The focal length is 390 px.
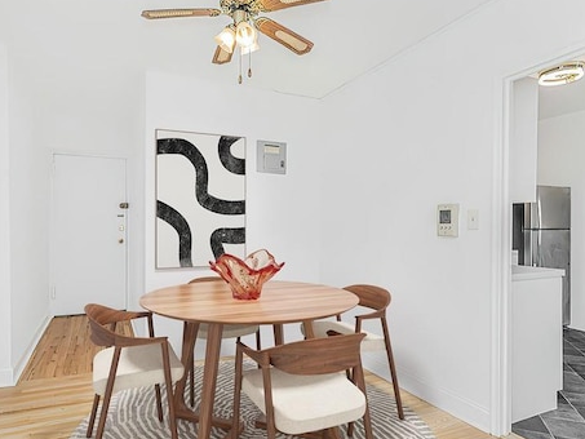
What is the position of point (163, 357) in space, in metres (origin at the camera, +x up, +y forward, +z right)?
(-0.64, 1.79, -0.61)

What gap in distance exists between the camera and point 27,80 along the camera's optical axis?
128 inches

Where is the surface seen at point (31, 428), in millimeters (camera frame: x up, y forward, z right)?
(-1209, 2151, -1515)

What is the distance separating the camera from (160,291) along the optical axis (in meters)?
2.30

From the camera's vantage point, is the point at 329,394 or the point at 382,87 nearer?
the point at 329,394

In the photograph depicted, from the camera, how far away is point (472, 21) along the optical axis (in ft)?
8.06

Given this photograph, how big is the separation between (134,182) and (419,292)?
9.90ft

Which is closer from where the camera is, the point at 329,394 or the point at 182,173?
the point at 329,394

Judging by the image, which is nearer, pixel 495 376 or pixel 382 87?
pixel 495 376

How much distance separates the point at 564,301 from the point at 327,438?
380 centimetres

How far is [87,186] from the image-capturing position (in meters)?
4.63

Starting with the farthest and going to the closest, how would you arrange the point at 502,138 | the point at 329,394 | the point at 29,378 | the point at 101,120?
1. the point at 101,120
2. the point at 29,378
3. the point at 502,138
4. the point at 329,394

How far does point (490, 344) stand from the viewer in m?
2.34

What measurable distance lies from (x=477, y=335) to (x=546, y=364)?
58cm

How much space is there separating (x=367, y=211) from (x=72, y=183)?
11.5 feet

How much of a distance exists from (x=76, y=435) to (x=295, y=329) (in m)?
2.08

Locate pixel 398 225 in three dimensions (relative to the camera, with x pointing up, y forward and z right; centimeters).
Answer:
(-4, 303, 79)

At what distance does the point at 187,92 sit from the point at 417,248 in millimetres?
2272

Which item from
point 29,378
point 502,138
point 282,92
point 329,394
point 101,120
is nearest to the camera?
point 329,394

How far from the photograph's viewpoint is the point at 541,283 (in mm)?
2566

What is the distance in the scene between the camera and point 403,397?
9.14 feet

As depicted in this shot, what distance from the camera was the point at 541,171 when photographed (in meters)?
5.06

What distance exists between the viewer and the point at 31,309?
3.44 metres
